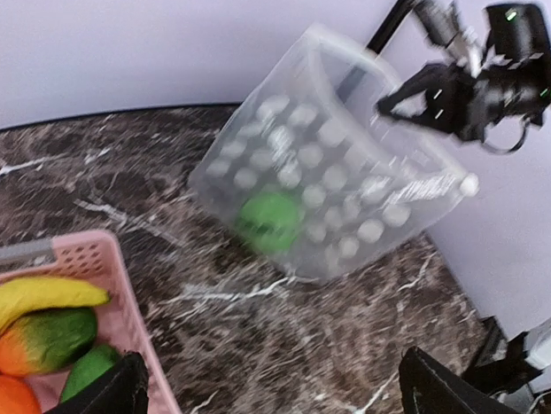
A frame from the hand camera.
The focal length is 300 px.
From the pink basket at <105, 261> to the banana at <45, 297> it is 8.2 centimeters.
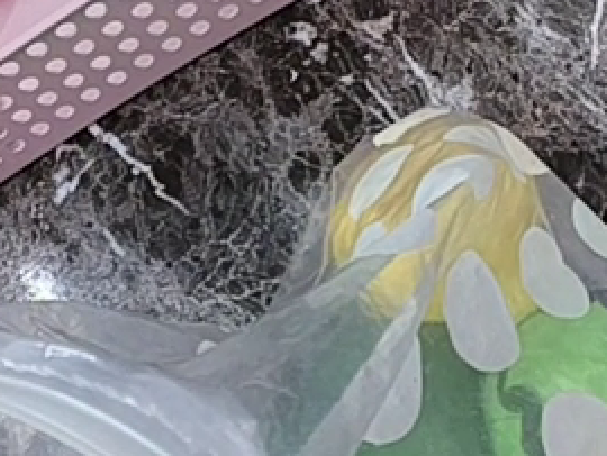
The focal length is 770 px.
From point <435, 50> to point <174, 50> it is 11.8 centimeters.
